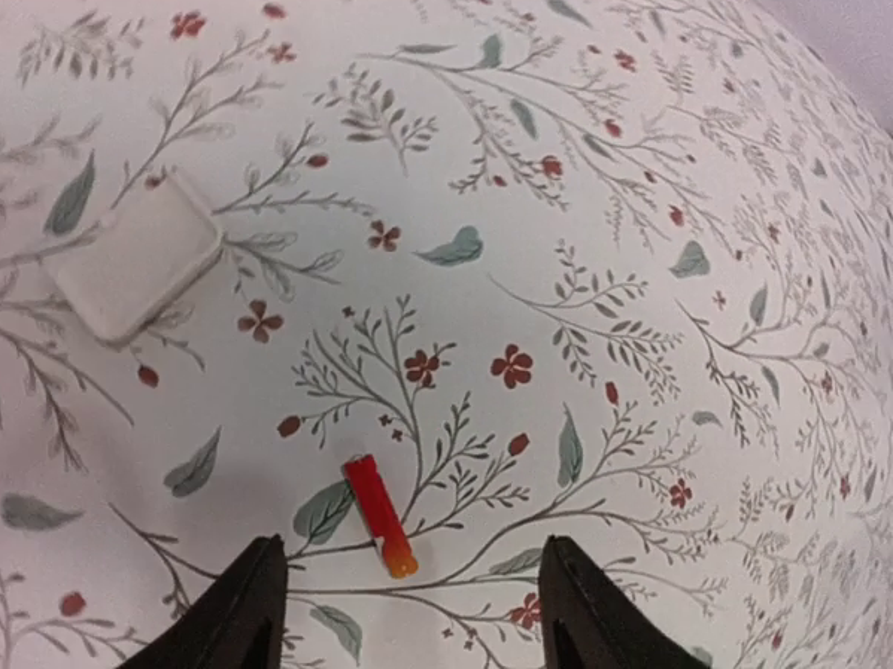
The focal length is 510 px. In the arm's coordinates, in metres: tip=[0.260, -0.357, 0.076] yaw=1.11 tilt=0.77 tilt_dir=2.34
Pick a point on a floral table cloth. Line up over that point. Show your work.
Floral table cloth: at (553, 210)
Spot straight below the gripper: (346, 519)
Offset right in the image ≈ 0.085 m
Offset up in the image ≈ 0.123 m
Image right, in the arm's axes = (cos(yaw), sin(yaw)) = (cos(1.11), sin(1.11)) = (0.445, 0.896)
Image up, in the arm's axes = (-sin(yaw), cos(yaw)) = (-0.896, 0.445)
Move = offset right × image right + offset up × image up = 0.085 × (0.445, 0.896) + 0.123 × (-0.896, 0.445) = (-0.072, 0.131) m
Goal = tip + move = (0.260, -0.357) + (-0.072, 0.131) = (0.188, -0.226) m
Length of the move = √((-0.072)² + 0.131²) = 0.149 m
Lined up to begin with (within 0.02 m)? 0.149 ≥ 0.02, so no
